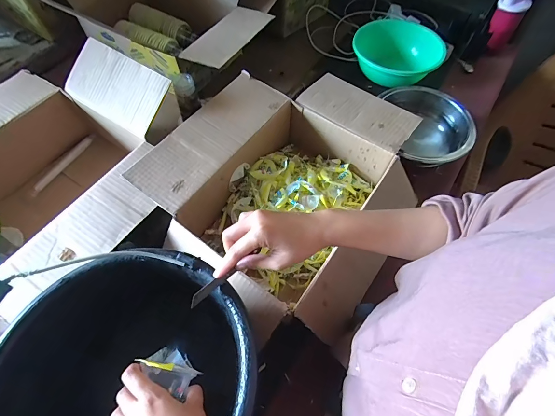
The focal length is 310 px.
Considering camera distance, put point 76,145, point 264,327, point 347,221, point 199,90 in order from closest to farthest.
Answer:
point 347,221 < point 264,327 < point 76,145 < point 199,90

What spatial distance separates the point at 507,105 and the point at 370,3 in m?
0.61

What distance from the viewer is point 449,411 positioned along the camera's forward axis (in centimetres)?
20.1

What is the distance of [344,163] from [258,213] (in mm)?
383

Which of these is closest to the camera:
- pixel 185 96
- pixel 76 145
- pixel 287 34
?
pixel 185 96

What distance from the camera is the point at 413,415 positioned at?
0.22m

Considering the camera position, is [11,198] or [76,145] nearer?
[11,198]

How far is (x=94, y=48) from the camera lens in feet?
2.00

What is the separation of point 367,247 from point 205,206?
1.197 feet

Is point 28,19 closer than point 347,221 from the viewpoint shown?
No

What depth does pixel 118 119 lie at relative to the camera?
59.3 centimetres

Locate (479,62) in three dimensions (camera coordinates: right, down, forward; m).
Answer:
(0.620, -0.448, 0.948)

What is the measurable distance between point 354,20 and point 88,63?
0.79m

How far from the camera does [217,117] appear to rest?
0.59 m

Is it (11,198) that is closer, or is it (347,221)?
(347,221)

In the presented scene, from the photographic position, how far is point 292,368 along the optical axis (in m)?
0.51

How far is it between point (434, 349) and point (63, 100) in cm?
77.5

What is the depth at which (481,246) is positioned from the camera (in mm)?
238

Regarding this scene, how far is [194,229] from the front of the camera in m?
0.61

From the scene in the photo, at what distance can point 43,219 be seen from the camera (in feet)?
2.13

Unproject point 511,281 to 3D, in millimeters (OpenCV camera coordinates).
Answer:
(155, 49, 205)

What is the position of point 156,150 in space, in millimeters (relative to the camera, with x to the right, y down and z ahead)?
(-214, -102, 545)

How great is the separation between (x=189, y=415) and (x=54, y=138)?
0.64 meters
